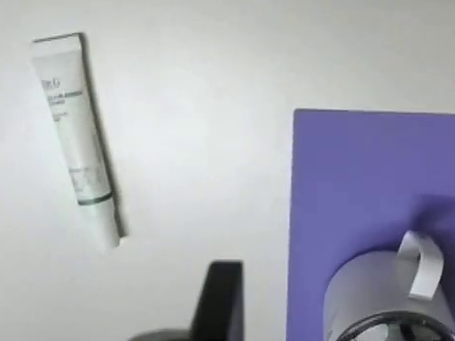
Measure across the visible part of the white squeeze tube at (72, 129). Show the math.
True size ≈ 12.4 cm
Endpoints: (54, 37), (92, 225)
Size in pixels = sqrt((92 - 54)^2 + (225 - 37)^2) = 192 px
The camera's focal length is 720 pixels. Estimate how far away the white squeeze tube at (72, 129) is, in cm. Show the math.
Depth = focal length * true size / size in pixels = 720 * 12.4 / 192 = 46.5 cm
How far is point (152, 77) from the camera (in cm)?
46.8
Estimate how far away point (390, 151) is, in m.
0.48
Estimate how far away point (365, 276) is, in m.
0.46
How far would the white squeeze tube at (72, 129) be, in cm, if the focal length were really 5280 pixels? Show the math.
Depth = focal length * true size / size in pixels = 5280 * 12.4 / 192 = 341.0 cm
